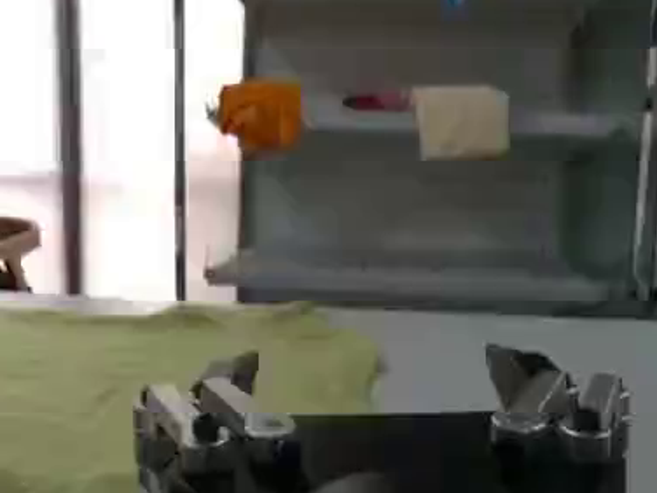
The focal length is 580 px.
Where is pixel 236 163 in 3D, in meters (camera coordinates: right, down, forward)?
(-0.279, -0.256, 1.805)

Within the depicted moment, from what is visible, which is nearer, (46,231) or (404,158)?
(404,158)

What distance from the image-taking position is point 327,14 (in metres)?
1.608

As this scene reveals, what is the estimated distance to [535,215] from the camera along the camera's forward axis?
5.150 feet

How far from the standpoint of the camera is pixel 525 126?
124.8 centimetres

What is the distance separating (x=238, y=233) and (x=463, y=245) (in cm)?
66.4

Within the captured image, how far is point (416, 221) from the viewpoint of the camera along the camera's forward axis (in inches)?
64.03

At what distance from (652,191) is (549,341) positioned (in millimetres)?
673

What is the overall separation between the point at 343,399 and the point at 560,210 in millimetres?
1283

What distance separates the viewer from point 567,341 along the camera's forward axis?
1.943 feet

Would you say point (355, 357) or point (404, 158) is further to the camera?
point (404, 158)

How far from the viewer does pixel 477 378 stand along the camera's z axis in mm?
502

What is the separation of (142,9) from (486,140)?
1281 millimetres

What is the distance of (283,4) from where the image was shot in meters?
1.624

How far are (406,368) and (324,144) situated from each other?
118.5 centimetres

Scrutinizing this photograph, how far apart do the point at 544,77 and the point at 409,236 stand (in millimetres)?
568

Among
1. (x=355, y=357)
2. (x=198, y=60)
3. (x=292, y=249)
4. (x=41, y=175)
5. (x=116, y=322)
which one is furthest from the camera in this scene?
(x=41, y=175)

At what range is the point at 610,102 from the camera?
1.283 meters

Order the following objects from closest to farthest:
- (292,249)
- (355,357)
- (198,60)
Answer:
1. (355,357)
2. (292,249)
3. (198,60)

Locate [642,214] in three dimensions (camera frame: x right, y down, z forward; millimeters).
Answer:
(628, -64, 1116)

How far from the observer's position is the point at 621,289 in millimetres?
1202

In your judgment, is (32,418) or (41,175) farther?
(41,175)

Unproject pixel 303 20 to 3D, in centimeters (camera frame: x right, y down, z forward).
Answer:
(-6.9, -63.3, 162.1)
